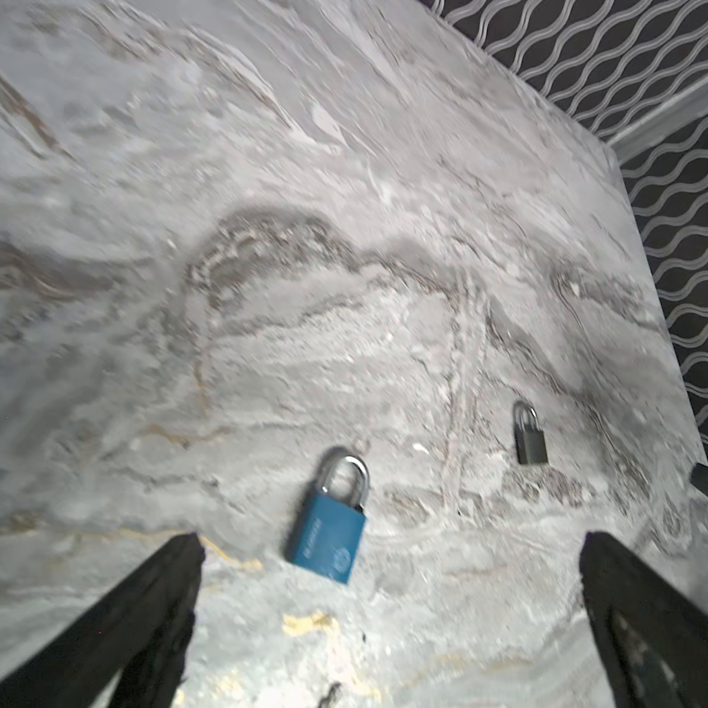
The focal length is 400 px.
Input: Using a depth slice that isolates whichever of the blue padlock @ 327,534 and the smaller black padlock @ 527,433 is nearer, would the slice exclude the smaller black padlock @ 527,433?
Output: Yes
Input: Suppose the lens faces north horizontally: is the smaller black padlock @ 527,433 more to the east or west of the image centre?
Output: East
Input: With one ping from a sonar on the camera, would it pick up the echo off the blue padlock @ 327,534 before the one off the smaller black padlock @ 527,433?
Output: Yes
Input: To wedge a folded napkin into the gap between the smaller black padlock @ 527,433 and the silver shackle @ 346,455, which side of the smaller black padlock @ 527,433 should it go against, from the camera's view: right or left?
Output: Left
